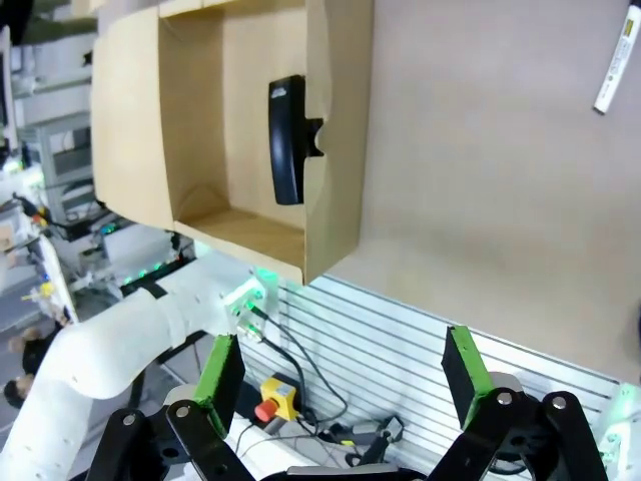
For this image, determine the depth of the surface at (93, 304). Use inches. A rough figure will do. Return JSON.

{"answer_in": 82}

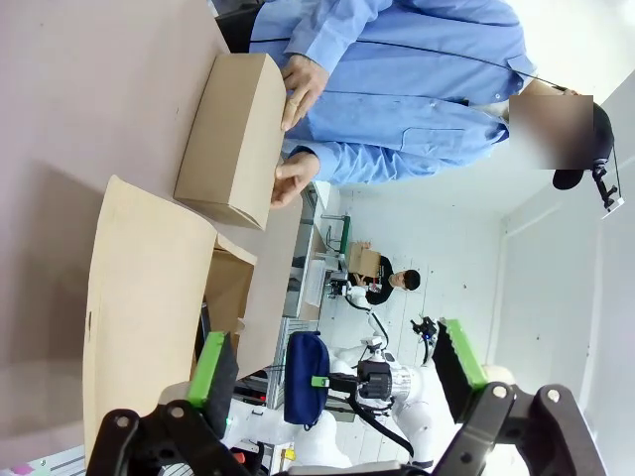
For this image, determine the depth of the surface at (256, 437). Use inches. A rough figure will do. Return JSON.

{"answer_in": 37}

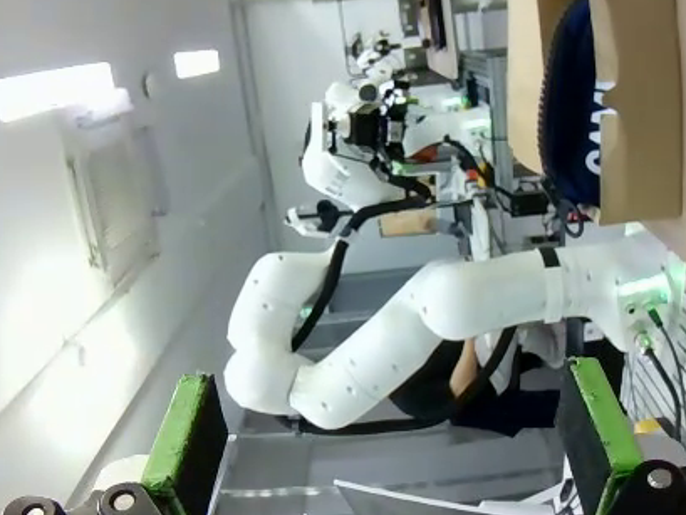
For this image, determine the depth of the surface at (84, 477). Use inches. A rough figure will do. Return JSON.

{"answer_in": 96}

